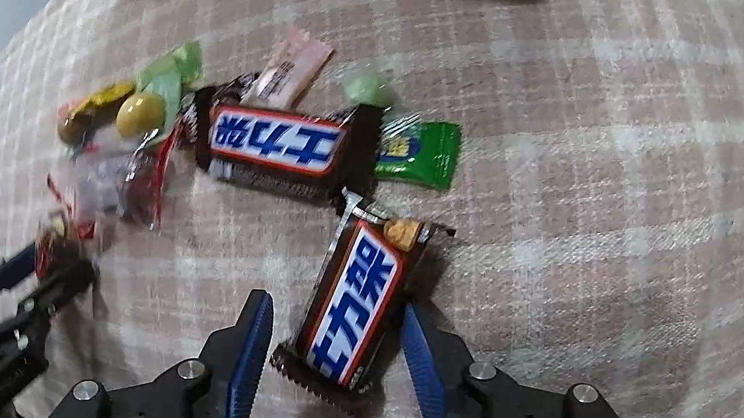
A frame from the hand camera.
Would light from a torch held at the pink sachet at <296, 60> have to travel right or left across the picture to reach the green packet at <416, 152>? -> right
If the camera image were flipped horizontally, on which side of the green packet at <416, 152> would the pink sachet at <296, 60> appear, left or right? -> right
